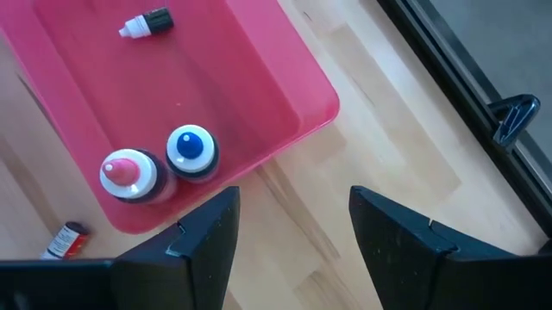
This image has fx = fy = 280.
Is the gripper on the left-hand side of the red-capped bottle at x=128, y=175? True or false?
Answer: False
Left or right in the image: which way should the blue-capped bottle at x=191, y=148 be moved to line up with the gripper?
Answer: Right
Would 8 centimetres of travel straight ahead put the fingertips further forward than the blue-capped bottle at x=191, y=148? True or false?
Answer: True
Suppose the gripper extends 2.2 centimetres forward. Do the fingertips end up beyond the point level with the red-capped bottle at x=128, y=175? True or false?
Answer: False
